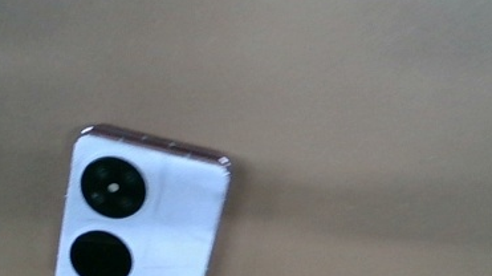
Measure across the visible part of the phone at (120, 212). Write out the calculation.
Actual size ≈ 7.3 cm
Edge pixels: (66, 200), (217, 235)
Apparent size = √((217 - 66)² + (235 - 200)²) = 155 px
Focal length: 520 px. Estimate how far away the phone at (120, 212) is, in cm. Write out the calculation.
Depth = focal length × actual size / apparent size = 520 × 7.3 / 155 = 24.5 cm
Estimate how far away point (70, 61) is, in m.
0.240
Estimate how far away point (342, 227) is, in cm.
25.6
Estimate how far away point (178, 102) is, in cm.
24.3
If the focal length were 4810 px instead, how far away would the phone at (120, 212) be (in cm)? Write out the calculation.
Depth = focal length × actual size / apparent size = 4810 × 7.3 / 155 = 226.5 cm
